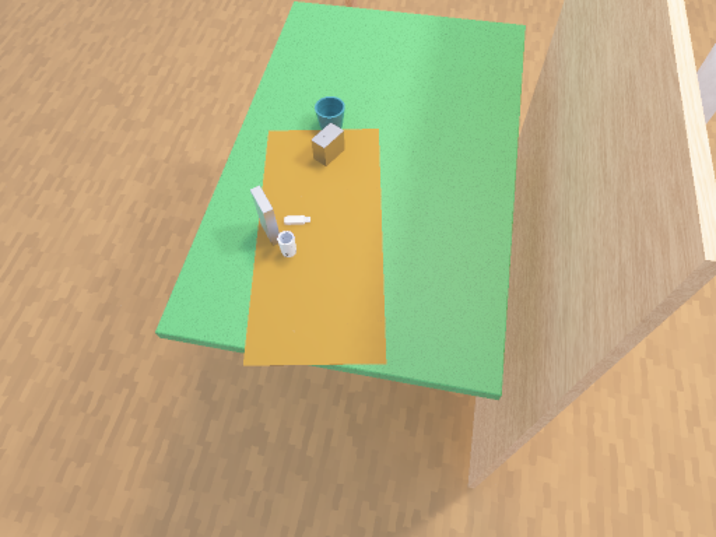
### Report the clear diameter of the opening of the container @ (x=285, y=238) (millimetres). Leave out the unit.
26

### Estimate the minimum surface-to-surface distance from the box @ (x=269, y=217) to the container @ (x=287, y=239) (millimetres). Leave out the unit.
10

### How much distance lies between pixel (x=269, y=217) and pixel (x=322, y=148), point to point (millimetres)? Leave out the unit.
227

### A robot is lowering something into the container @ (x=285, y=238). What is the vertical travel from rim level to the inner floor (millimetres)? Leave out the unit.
44

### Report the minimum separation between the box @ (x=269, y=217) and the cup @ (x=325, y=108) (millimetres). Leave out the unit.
260

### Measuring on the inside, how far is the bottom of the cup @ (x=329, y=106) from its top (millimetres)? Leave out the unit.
50

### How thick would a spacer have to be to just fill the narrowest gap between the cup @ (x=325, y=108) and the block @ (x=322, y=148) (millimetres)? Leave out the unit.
20

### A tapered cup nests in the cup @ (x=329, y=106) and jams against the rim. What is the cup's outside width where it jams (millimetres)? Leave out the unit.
59

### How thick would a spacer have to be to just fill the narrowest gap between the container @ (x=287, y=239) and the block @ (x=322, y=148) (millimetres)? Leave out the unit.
211

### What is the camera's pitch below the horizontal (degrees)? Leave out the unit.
60

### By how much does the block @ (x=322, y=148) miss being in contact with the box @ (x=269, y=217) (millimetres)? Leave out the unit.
181

